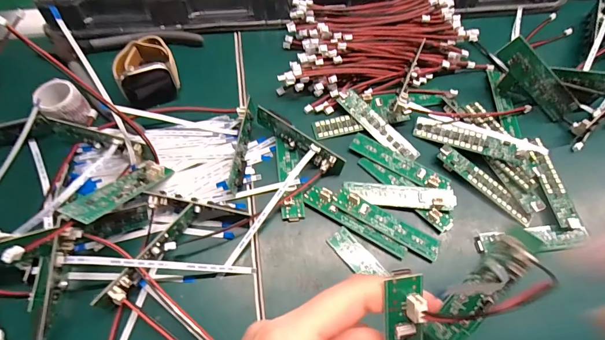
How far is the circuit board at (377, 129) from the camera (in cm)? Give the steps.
Opposite edges: (339, 91), (414, 160)
True size: about 8.7 cm
Size in pixels = sqrt((414 - 339)^2 + (160 - 91)^2) = 102 px
Focal length: about 350 px
Depth = focal length * true size / size in pixels = 350 * 8.7 / 102 = 29.9 cm
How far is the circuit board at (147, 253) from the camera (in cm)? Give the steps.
Opposite edges: (198, 206), (102, 303)
True size: about 9.3 cm
Size in pixels = sqrt((198 - 102)^2 + (303 - 206)^2) = 136 px
Depth = focal length * true size / size in pixels = 350 * 9.3 / 136 = 23.9 cm
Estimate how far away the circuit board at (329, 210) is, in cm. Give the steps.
Opposite edges: (306, 191), (407, 251)
True size: about 8.9 cm
Size in pixels = sqrt((407 - 306)^2 + (251 - 191)^2) = 117 px
Depth = focal length * true size / size in pixels = 350 * 8.9 / 117 = 26.6 cm
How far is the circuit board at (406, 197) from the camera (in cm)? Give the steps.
Opposite edges: (343, 187), (456, 196)
True size: about 8.7 cm
Size in pixels = sqrt((456 - 343)^2 + (196 - 187)^2) = 113 px
Depth = focal length * true size / size in pixels = 350 * 8.7 / 113 = 26.9 cm
